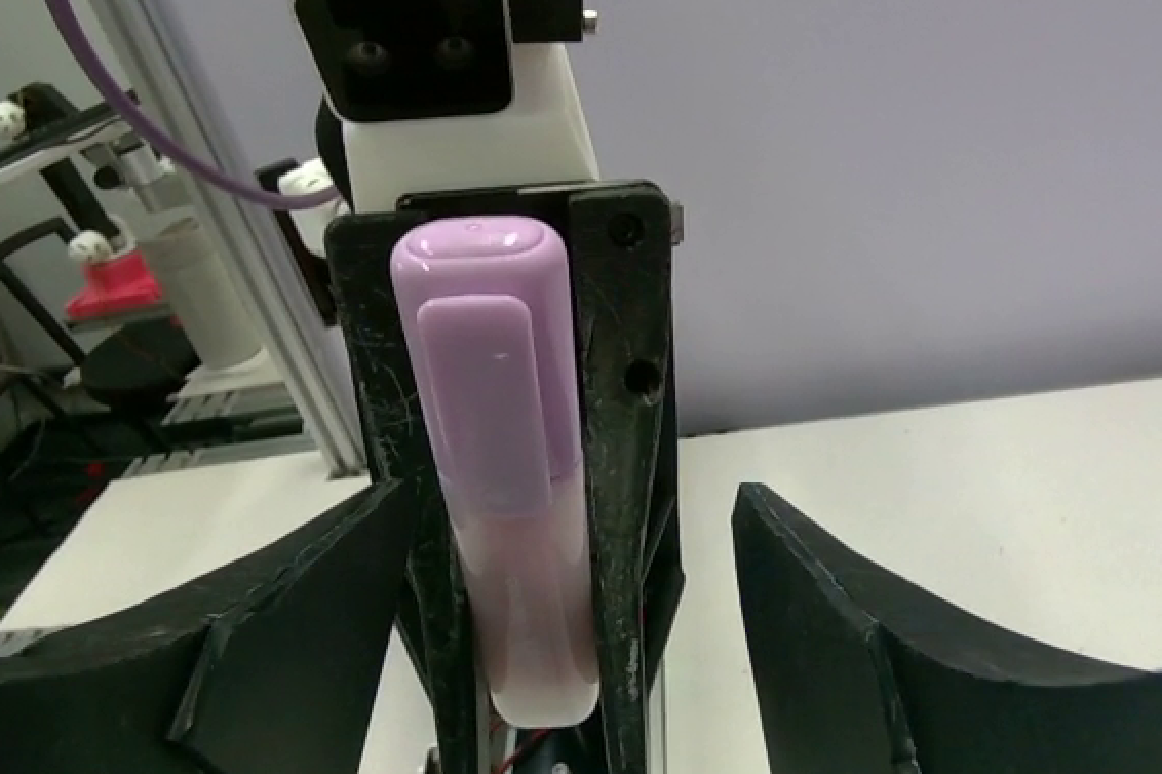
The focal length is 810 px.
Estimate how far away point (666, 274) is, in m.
0.176
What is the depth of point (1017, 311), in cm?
71.6
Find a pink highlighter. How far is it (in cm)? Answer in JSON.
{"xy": [483, 290], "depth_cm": 10.5}
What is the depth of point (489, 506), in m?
0.126
